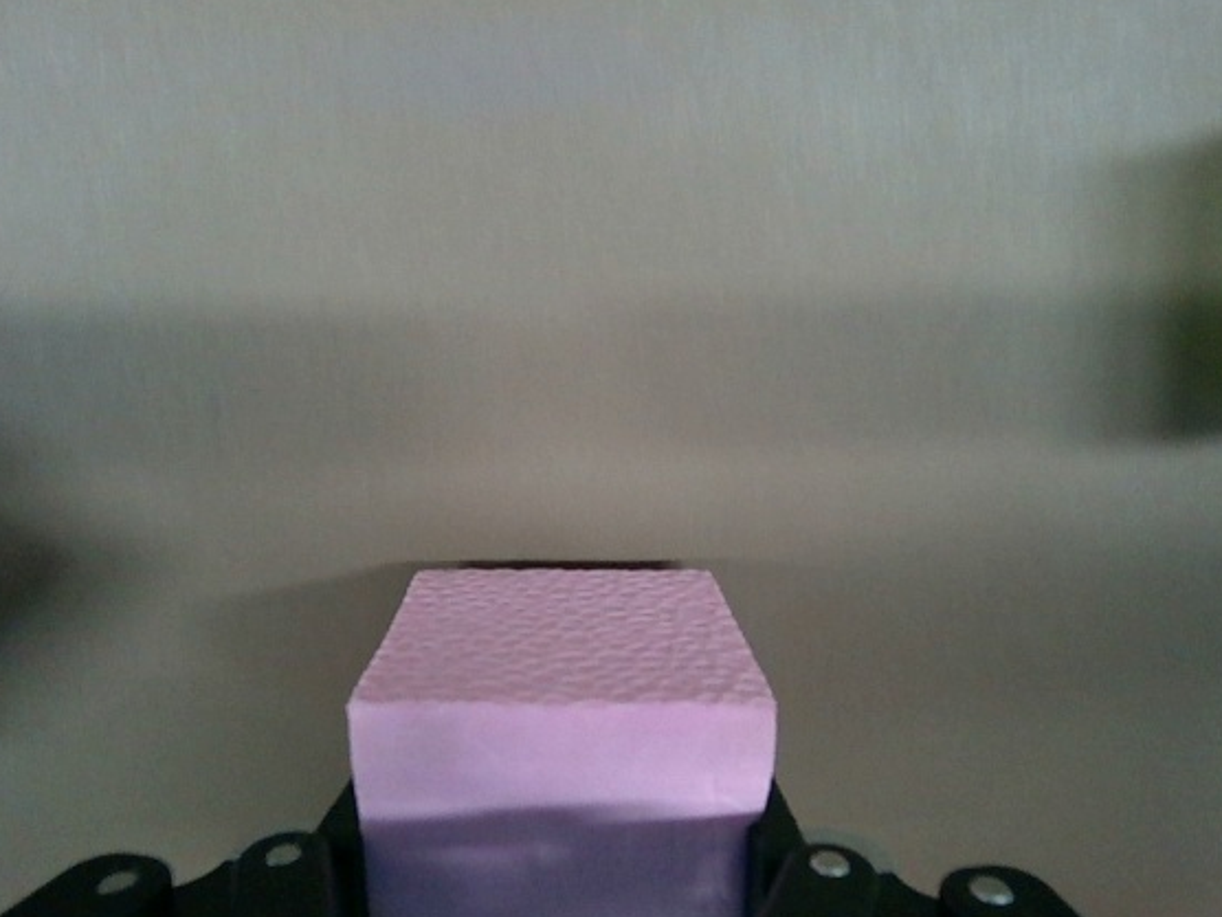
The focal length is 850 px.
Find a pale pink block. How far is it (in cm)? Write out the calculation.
Pixel: (561, 731)
Opposite edges: (357, 785), (768, 785)
Span in the image = 768 - 357 = 411 px
Actual span: about 5.5 cm
Distance = focal length * actual span / span in the image = 850 * 5.5 / 411 = 11.4 cm
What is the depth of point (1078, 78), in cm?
16.1
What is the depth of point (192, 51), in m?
0.148
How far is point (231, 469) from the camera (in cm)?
16.9
